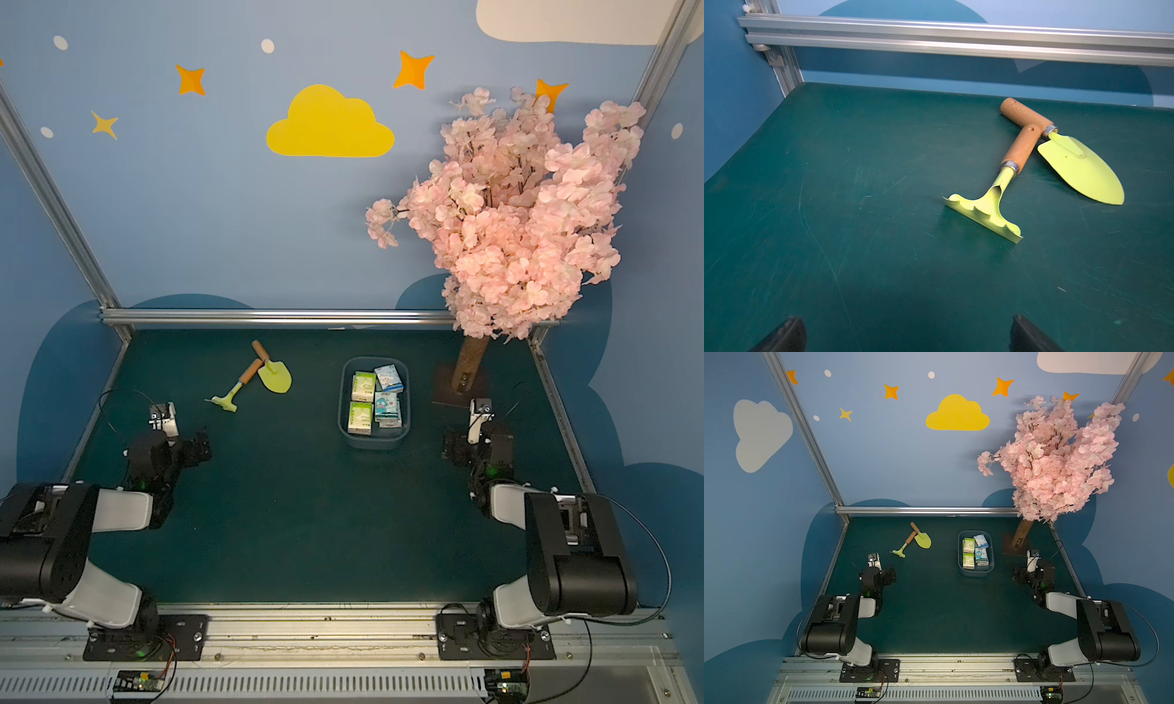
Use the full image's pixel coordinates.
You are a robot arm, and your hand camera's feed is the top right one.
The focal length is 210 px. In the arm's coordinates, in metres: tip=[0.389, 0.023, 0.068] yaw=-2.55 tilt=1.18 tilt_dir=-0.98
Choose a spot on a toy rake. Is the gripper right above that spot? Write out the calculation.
Toy rake: pixel (984, 215)
Where the gripper would land: (907, 338)
Error right in the picture ≈ 0.066 m
Error up in the picture ≈ 0.082 m
Picture right, in the arm's axes = (cos(yaw), sin(yaw)) = (cos(-2.55), sin(-2.55)) = (-0.830, -0.558)
Picture up, in the arm's axes = (-sin(yaw), cos(yaw)) = (0.558, -0.830)
Move = error right × picture right + error up × picture up = 0.066 × (-0.830, -0.558) + 0.082 × (0.558, -0.830) = (-0.009, -0.105) m
New position = tip + move = (0.389, 0.023) + (-0.009, -0.105) = (0.380, -0.082) m
Distance to move = √((-0.009)² + (-0.105)²) = 0.105 m
Lined up (within 0.02 m)? 0.105 ≥ 0.02, so no
